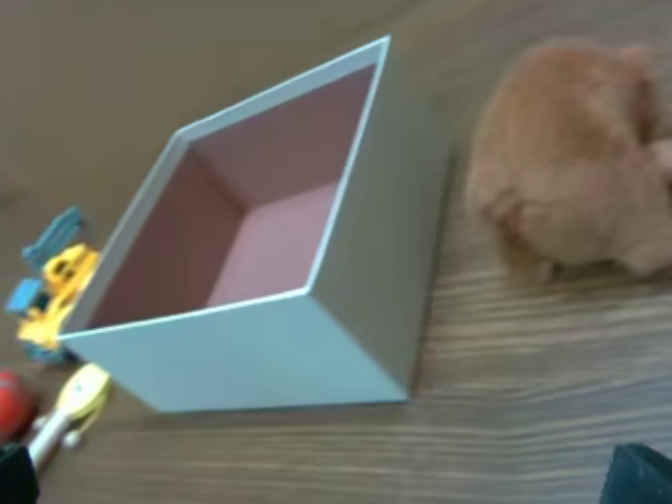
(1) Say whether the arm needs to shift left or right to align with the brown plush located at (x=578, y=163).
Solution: Right.
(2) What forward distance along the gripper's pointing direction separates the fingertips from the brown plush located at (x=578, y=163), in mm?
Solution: 167 mm.
